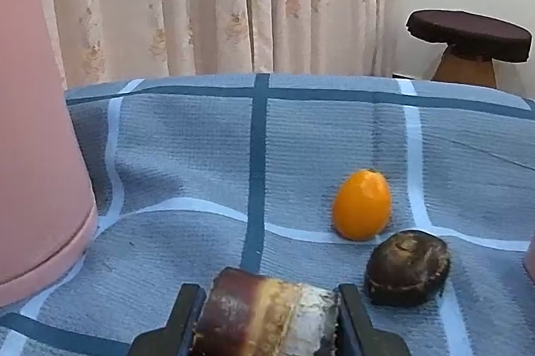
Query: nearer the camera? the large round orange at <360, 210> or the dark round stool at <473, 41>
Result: the large round orange
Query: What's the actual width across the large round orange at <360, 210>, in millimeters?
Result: about 34 mm
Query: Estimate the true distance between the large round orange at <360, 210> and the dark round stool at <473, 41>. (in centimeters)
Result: about 183.2 cm
